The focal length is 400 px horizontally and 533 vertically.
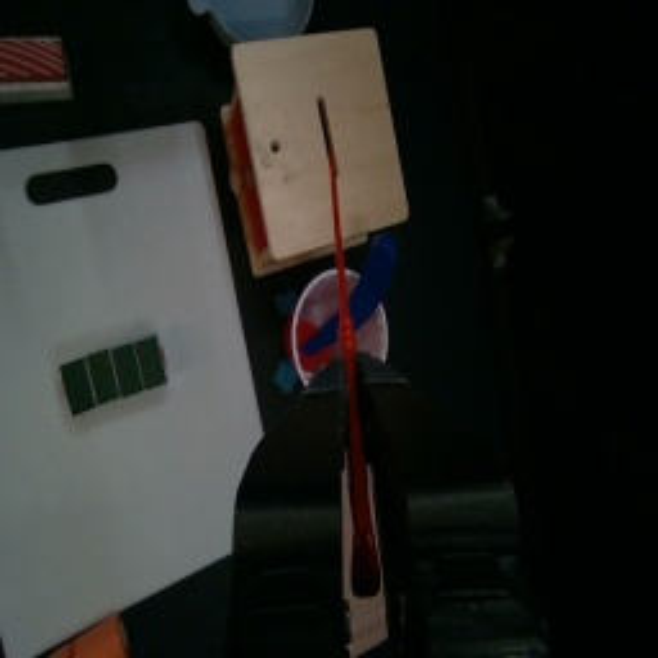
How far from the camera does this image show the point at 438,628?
66mm

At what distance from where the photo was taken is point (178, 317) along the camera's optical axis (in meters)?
0.441

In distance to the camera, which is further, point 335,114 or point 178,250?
point 178,250

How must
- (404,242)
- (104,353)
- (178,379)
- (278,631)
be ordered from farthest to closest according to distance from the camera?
(404,242), (178,379), (104,353), (278,631)

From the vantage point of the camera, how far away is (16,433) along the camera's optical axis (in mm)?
387

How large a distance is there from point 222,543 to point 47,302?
10.39 inches

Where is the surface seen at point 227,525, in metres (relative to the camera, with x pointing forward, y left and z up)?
(0.457, 0.119, -0.167)

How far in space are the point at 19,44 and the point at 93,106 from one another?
6.5 cm

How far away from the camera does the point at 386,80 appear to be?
53.7 cm

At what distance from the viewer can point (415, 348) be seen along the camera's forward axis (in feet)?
1.803

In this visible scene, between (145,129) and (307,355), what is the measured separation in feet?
0.832

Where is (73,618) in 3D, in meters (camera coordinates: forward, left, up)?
(0.401, 0.260, -0.218)

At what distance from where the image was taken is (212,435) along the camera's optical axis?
452 mm

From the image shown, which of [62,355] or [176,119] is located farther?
[176,119]

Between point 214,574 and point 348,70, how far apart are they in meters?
0.431

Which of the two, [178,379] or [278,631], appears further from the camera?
[178,379]

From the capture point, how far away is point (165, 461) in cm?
43.4

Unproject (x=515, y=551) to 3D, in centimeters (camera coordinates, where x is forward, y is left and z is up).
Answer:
(7.2, -3.3, -3.0)

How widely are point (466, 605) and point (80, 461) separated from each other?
1.451ft

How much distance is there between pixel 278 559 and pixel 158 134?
44.7 centimetres

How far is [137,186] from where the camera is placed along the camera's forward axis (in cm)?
42.7

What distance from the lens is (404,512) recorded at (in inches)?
3.04

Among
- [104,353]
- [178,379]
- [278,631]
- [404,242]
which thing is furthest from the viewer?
[404,242]
